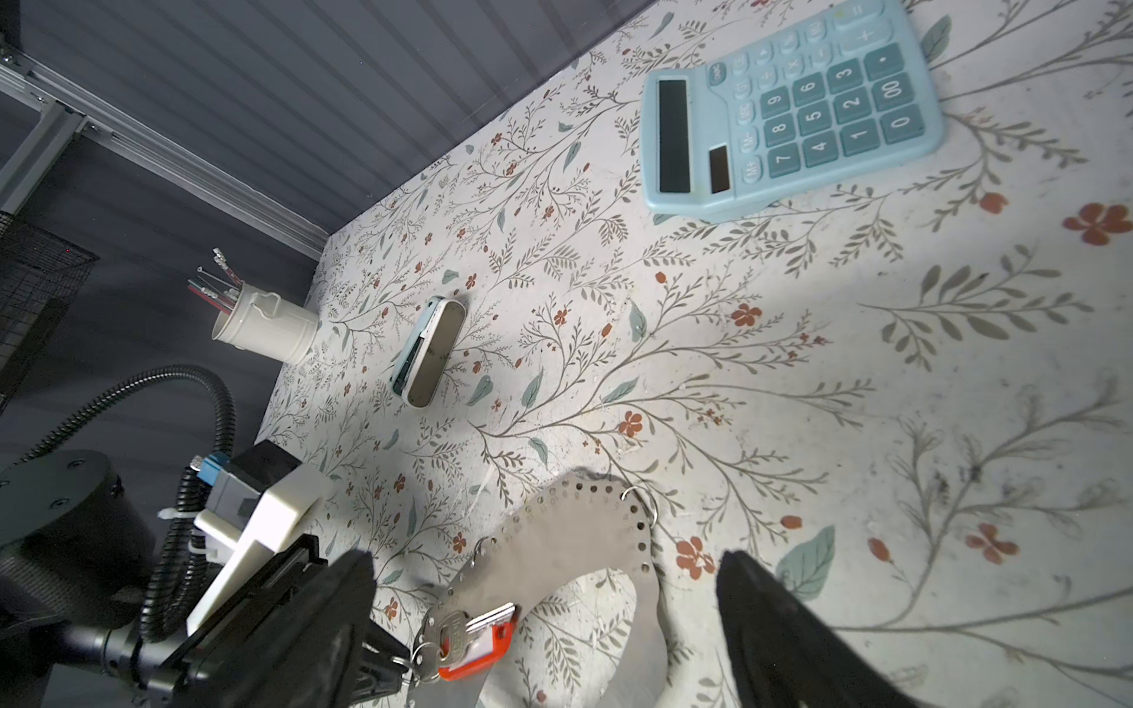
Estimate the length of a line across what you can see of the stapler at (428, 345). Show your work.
Real span ~ 10.1 cm
Edge pixels: (405, 403), (447, 299)
Span in pixels = sqrt((447 - 405)**2 + (403 - 299)**2) = 112 px
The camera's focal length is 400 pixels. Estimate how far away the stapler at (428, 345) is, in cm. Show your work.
Distance = focal length * real span / span in pixels = 400 * 10.1 / 112 = 36.1 cm
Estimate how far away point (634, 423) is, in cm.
24.9
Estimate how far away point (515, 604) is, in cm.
24.5
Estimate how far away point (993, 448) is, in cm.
15.2
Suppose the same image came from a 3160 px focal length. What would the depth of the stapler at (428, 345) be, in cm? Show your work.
Distance = focal length * real span / span in pixels = 3160 * 10.1 / 112 = 285.0 cm
